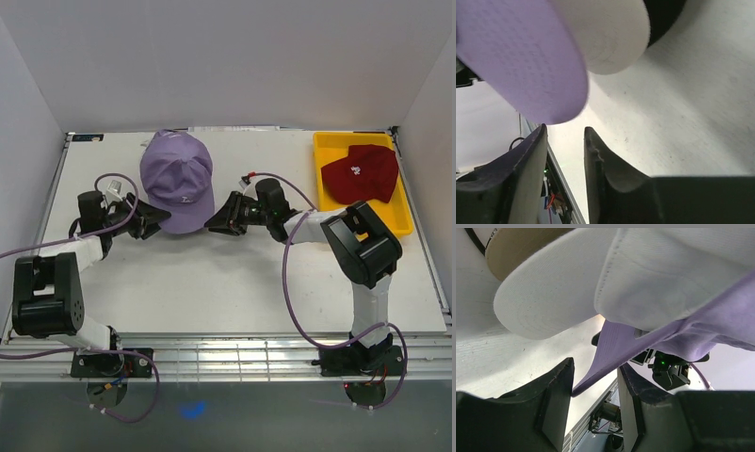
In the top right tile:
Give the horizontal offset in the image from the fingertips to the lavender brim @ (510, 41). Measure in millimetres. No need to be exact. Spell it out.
Twenty-one millimetres left.

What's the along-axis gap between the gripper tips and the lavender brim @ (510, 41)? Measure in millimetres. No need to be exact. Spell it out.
Seven millimetres.

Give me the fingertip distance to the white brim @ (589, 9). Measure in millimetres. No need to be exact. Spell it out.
Seventy millimetres.

